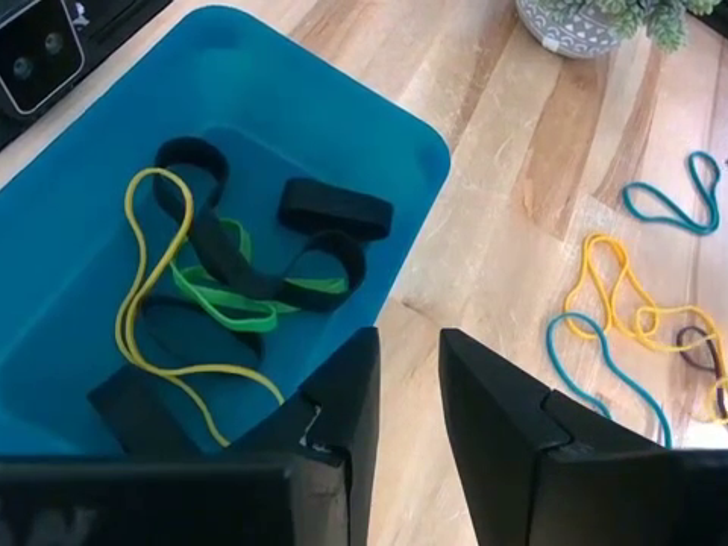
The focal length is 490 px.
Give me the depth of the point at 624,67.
About 15.6 in.
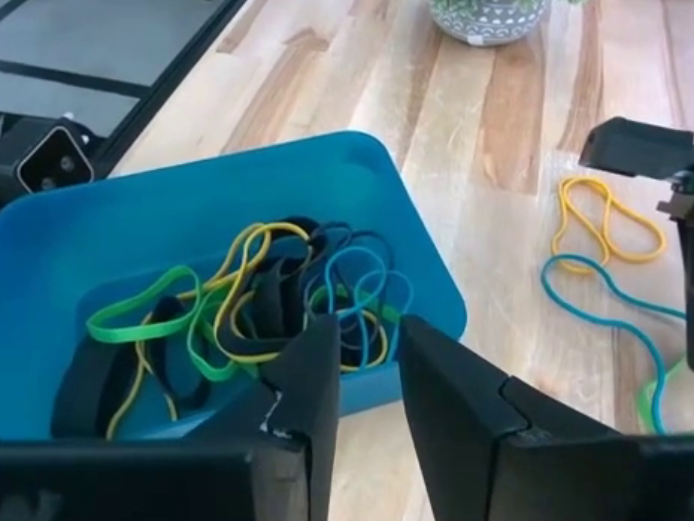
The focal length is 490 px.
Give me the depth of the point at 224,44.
About 16.1 in.
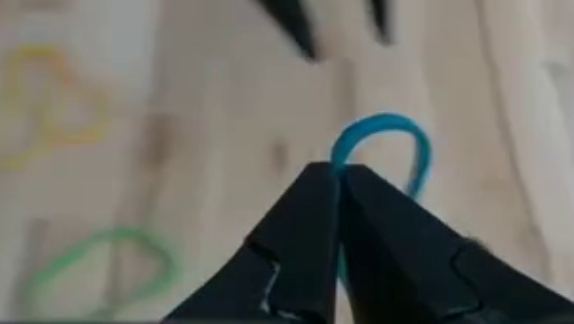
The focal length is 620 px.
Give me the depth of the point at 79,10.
About 14.8 in.
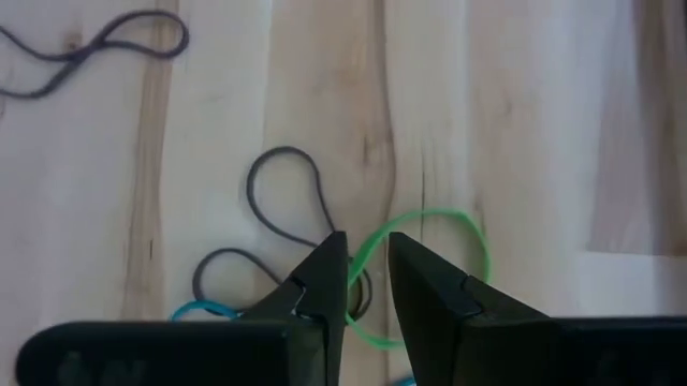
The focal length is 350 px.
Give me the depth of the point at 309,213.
About 5.8 in.
